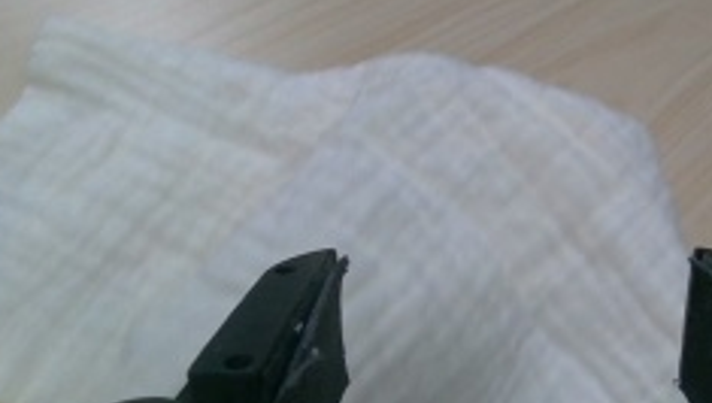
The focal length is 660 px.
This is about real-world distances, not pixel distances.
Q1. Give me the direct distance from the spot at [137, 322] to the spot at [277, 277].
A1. 0.118 m

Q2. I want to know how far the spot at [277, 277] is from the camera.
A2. 0.092 m

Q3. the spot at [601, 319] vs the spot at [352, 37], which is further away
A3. The spot at [352, 37]

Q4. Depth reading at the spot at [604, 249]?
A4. 0.177 m

